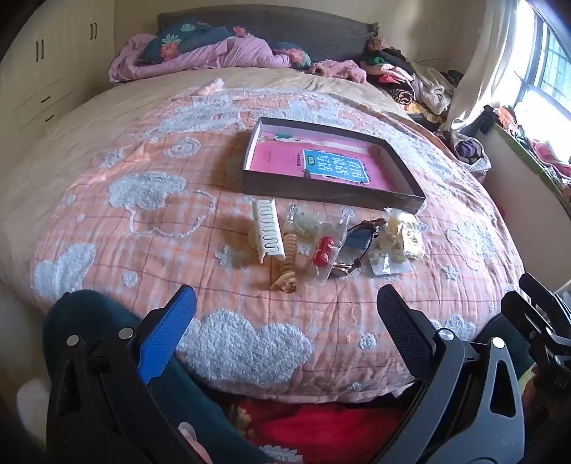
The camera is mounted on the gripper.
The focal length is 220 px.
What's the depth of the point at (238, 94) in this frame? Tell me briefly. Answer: Roughly 68 centimeters.
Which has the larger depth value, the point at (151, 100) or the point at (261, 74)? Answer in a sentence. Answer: The point at (261, 74) is further.
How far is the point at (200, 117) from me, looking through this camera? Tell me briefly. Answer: 50 centimeters from the camera.
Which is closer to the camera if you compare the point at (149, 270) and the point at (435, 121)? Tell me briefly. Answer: Going with the point at (149, 270).
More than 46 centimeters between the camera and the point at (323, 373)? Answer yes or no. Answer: No
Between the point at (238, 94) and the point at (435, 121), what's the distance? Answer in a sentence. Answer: I'd say 165 centimeters.
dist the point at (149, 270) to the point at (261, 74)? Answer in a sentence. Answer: They're about 125 centimeters apart.
